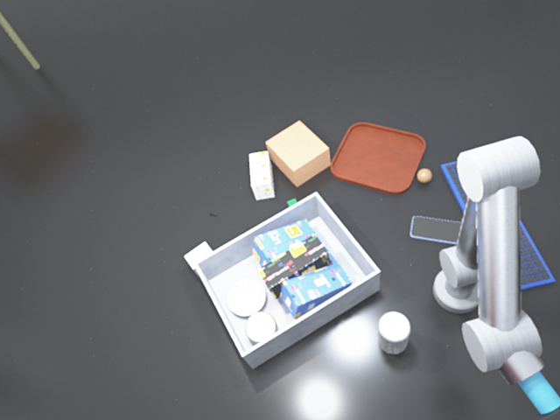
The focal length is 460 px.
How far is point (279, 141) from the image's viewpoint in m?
1.494

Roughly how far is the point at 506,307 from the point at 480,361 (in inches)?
4.44

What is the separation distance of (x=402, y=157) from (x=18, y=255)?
1308 millimetres

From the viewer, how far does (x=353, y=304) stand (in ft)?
4.049

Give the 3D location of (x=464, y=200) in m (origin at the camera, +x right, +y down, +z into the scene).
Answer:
(0.536, -0.027, 1.348)

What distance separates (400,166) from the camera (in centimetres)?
146.6

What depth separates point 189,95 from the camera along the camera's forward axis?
1814mm

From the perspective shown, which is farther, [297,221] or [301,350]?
[297,221]

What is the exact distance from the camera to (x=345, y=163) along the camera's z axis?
150.8 centimetres

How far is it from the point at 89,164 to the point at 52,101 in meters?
0.456

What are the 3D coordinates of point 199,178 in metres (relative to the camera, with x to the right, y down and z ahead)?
(-0.278, -0.107, 1.576)

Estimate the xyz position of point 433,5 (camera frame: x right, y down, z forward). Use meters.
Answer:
(0.619, -0.824, 1.866)

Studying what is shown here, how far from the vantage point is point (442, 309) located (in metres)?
1.206

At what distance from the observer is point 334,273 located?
1226mm

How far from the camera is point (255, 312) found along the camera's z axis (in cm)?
127.9

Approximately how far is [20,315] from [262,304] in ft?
2.502

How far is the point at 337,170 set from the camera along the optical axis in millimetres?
1498

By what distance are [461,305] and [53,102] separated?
1.753 m

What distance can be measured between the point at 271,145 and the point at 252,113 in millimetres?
274
